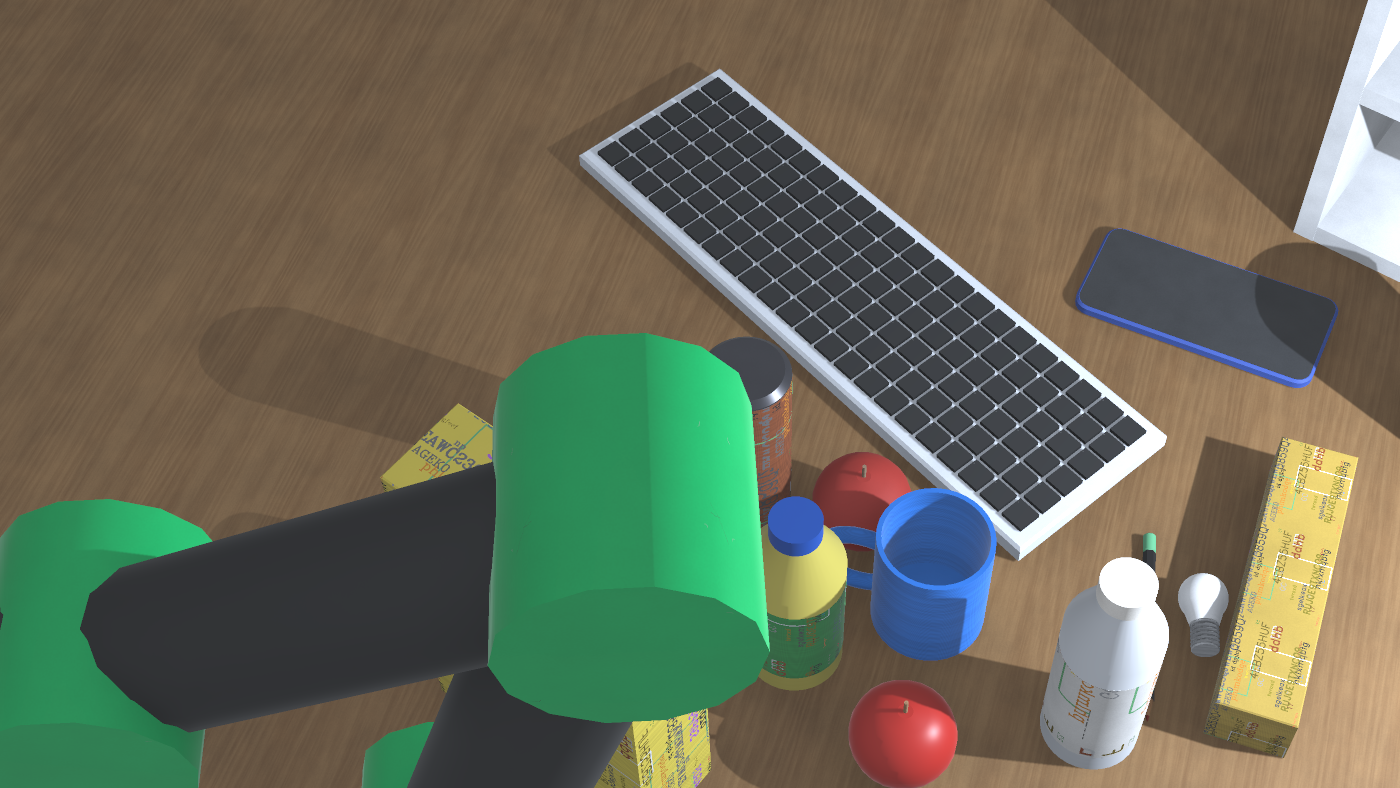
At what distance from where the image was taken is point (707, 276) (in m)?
1.33

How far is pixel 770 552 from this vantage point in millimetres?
1070

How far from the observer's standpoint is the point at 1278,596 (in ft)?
3.73

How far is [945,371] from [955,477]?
0.261 ft

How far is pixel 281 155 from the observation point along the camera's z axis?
141.9 cm

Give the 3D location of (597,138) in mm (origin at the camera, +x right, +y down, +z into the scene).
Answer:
(-74, -184, 1419)

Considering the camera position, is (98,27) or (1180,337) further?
(98,27)

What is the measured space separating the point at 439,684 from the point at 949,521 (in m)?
0.32

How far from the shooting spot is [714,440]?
0.66 m

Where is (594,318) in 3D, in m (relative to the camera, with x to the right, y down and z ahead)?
(-0.071, -0.051, 1.322)

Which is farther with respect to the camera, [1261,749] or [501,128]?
[501,128]

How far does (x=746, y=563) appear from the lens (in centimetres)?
64.7

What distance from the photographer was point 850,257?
1328mm

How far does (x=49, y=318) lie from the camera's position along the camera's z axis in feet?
4.38

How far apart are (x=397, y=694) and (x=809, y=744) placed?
0.798 feet

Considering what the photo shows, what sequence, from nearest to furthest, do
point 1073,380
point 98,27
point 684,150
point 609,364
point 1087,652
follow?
point 609,364 < point 1087,652 < point 1073,380 < point 684,150 < point 98,27

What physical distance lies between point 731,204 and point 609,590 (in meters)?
0.77
